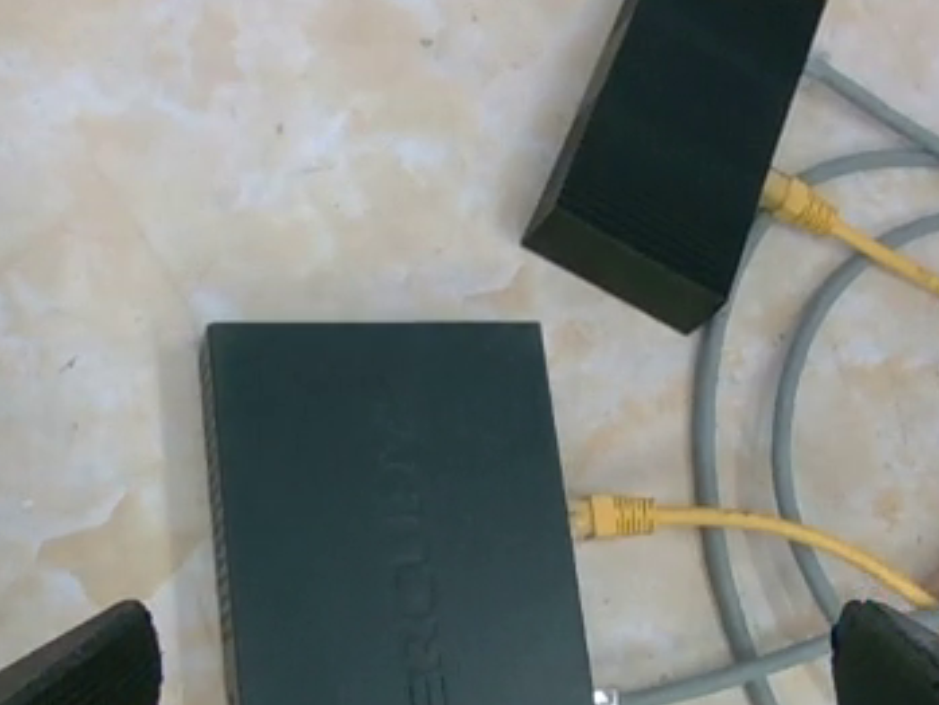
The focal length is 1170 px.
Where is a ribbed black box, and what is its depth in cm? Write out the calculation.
Pixel: (665, 160)
Edge pixels: (593, 81), (771, 157)
Span in the image = √((771 - 593)² + (157 - 81)²) = 194 px
Physical span ≈ 6.7 cm
Depth = focal length × physical span / span in the image = 1170 × 6.7 / 194 = 40.4 cm
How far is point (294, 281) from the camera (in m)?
0.358
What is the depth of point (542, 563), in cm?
33.7
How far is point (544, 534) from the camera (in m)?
0.340
